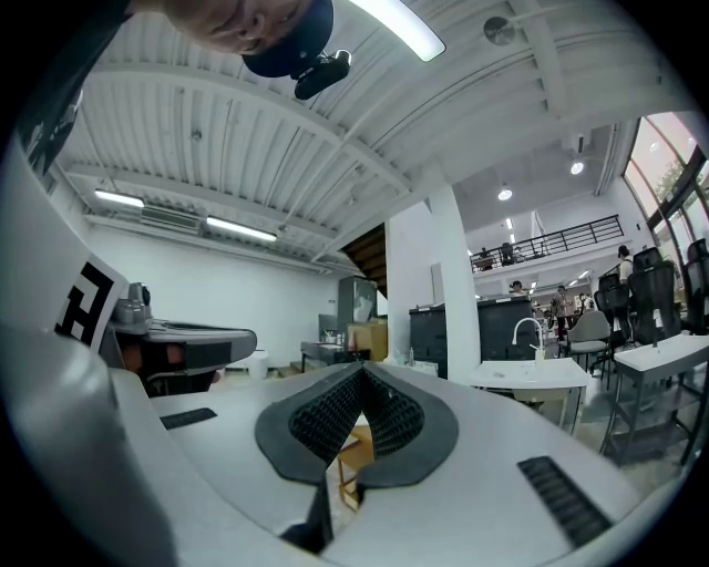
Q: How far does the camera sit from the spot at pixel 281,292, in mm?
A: about 3674 millimetres
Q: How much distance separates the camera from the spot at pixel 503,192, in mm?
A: about 3844 millimetres
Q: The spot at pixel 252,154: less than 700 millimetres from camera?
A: no
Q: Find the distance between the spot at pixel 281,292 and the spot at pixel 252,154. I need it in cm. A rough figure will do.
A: about 289 centimetres
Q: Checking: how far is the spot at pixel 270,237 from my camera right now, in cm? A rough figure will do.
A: about 255 centimetres
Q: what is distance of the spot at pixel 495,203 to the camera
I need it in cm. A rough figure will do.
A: about 429 centimetres
